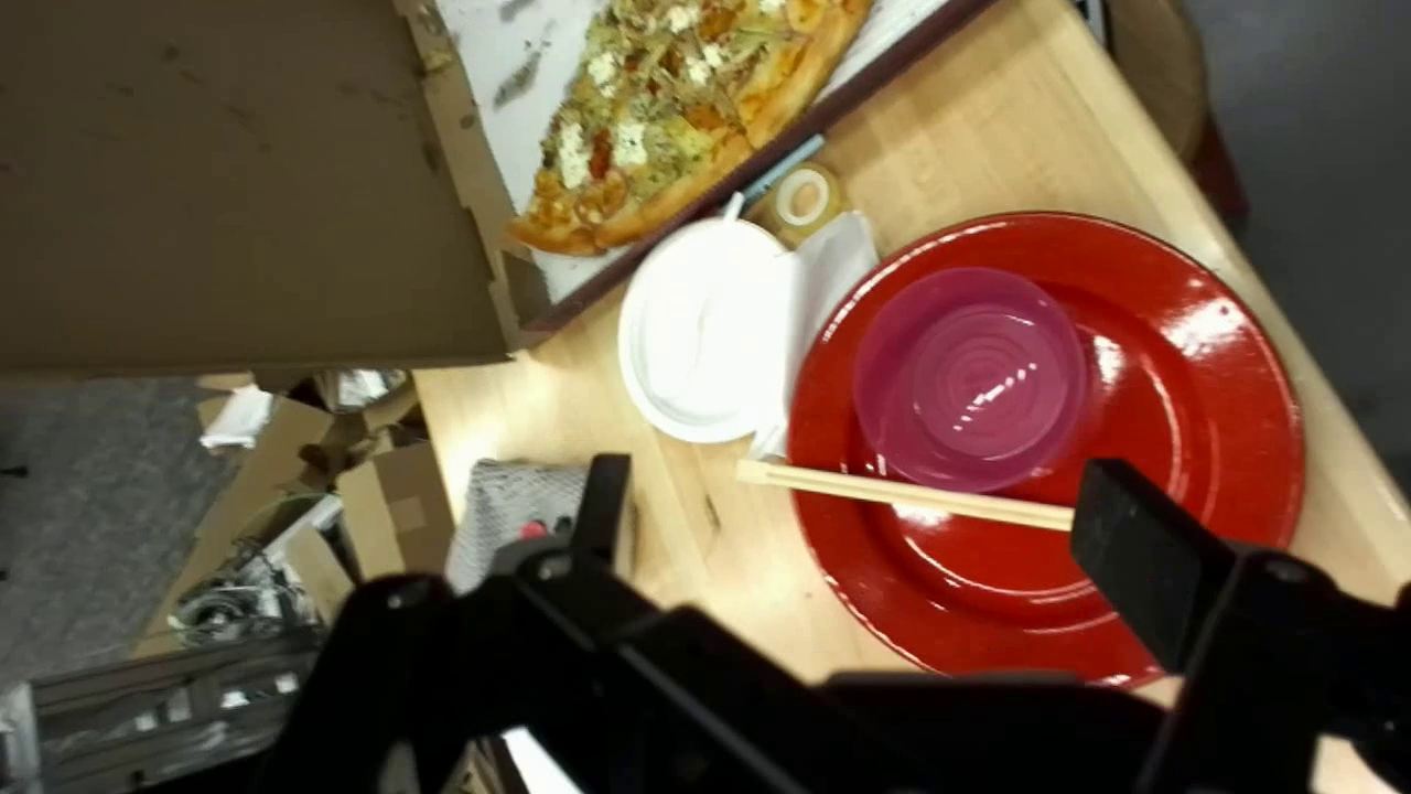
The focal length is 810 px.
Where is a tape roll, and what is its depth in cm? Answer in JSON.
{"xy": [804, 199], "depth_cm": 52.4}
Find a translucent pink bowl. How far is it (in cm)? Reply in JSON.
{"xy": [970, 379], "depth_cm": 46.2}
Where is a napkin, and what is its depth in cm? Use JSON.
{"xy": [827, 270], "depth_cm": 50.6}
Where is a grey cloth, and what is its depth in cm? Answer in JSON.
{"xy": [513, 512], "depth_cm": 62.1}
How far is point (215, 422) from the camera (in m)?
2.381
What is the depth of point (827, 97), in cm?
49.8
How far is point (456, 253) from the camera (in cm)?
65.7
